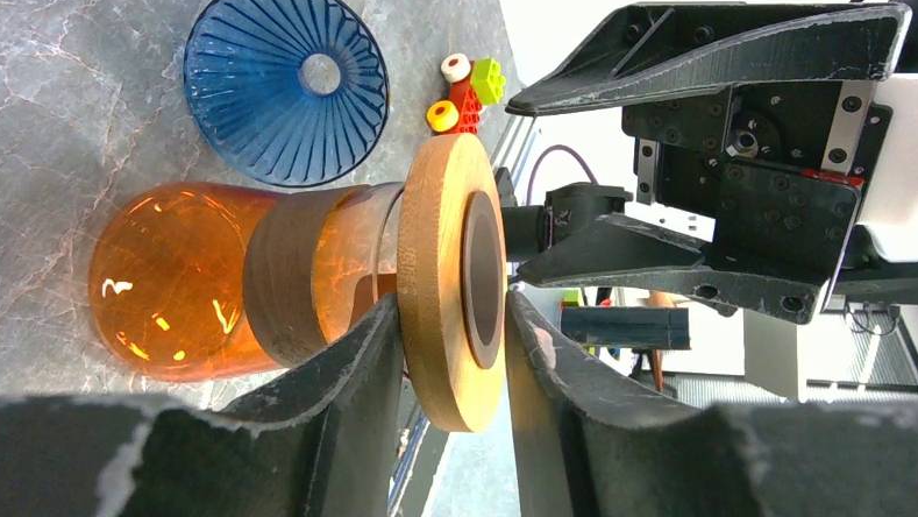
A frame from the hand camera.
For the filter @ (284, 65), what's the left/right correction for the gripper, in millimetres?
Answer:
I'd say 96 mm to the left.
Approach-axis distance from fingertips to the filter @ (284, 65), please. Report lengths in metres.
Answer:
That'd be 0.178 m.
